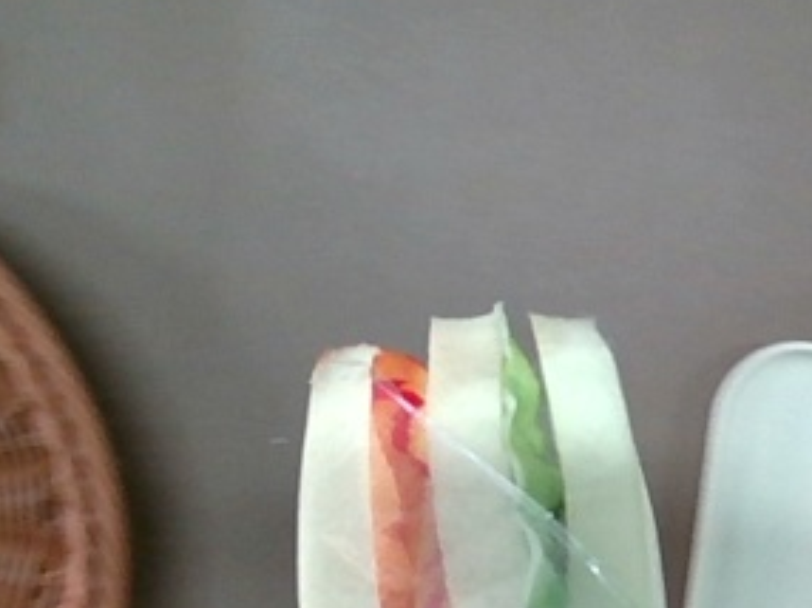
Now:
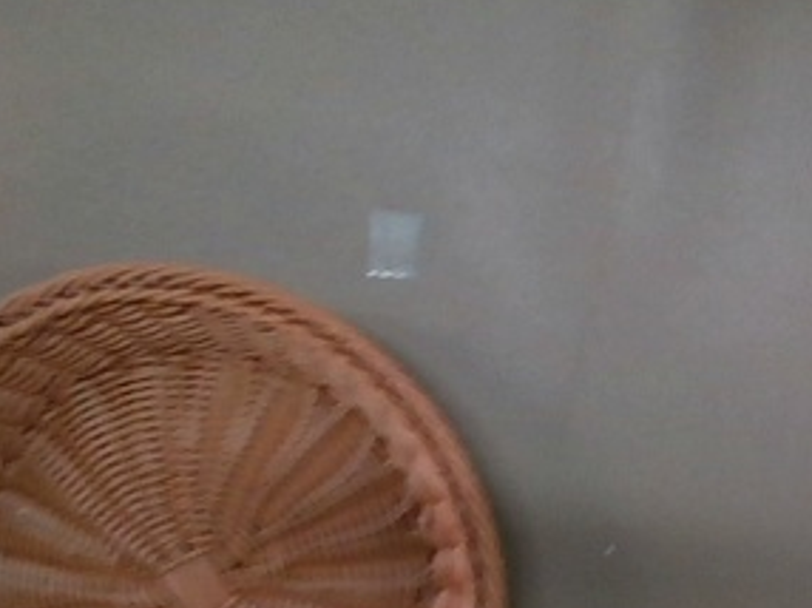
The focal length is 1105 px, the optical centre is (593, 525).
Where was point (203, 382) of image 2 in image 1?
out of view
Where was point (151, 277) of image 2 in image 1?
out of view
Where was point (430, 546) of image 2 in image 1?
[52, 451]
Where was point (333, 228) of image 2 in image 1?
out of view
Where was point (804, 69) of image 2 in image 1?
out of view
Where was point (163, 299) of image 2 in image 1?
out of view
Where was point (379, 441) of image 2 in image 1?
out of view
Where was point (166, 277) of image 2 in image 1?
out of view
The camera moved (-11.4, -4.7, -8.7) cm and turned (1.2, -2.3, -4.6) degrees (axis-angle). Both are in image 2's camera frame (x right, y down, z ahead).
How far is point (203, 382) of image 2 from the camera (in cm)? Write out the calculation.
In image 1: out of view, so can't triangulate
Depth ≈ 51.5 cm
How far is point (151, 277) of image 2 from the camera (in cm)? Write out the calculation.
In image 1: out of view, so can't triangulate
Depth ≈ 46.3 cm
